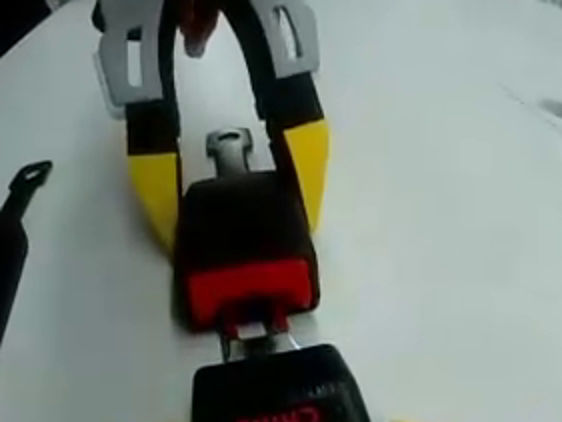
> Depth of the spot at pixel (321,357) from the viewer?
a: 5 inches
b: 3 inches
a
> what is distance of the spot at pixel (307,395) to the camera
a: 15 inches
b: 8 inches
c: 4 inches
c
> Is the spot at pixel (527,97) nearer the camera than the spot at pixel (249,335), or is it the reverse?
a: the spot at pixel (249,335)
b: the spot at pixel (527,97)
a
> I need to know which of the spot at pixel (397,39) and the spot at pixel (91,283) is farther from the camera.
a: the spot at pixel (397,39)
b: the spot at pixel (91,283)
a
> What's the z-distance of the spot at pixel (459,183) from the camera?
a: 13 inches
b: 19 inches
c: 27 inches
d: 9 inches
d
